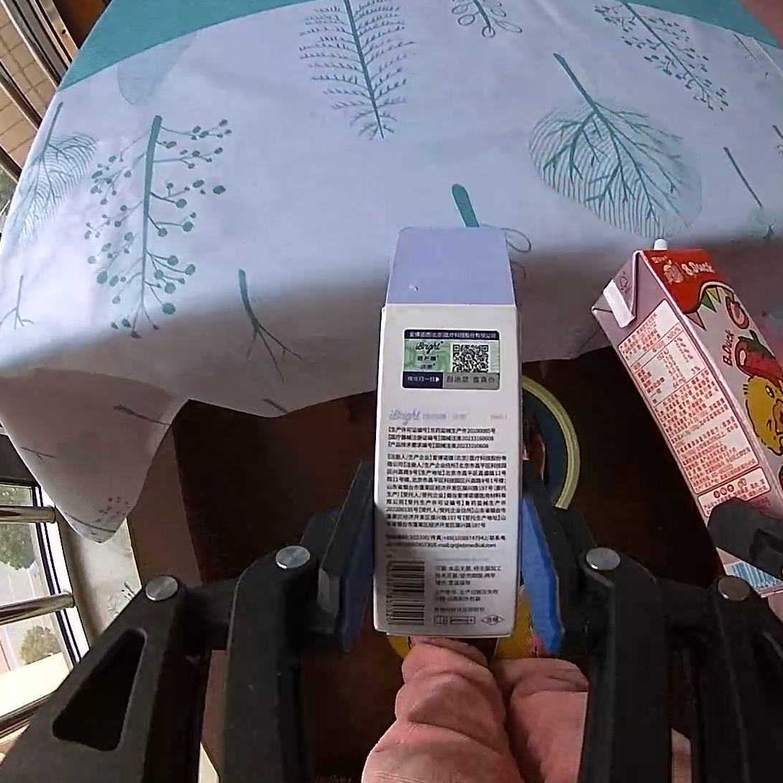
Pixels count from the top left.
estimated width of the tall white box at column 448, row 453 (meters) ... 0.035
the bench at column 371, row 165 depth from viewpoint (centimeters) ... 17.1
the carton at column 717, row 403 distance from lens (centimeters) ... 13.3
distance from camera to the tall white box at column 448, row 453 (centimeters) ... 10.4
